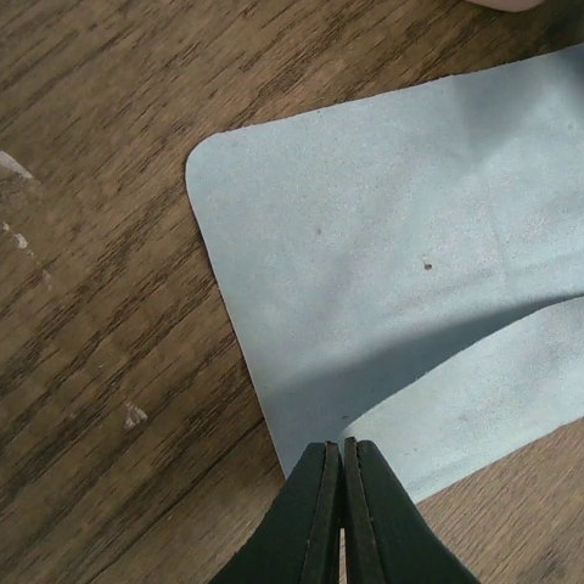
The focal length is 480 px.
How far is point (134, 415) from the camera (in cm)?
11.2
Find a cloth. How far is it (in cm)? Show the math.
Position in the image: (387, 231)
Edges: (402, 90), (524, 443)
Size in pixels = √((524 − 402)² + (443 − 90)²) = 373 px
True size ≈ 10.0 cm
Depth = focal length × true size ÷ size in pixels = 480 × 10.0 ÷ 373 = 12.9 cm
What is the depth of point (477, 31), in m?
0.129
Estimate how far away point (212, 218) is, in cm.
11.5
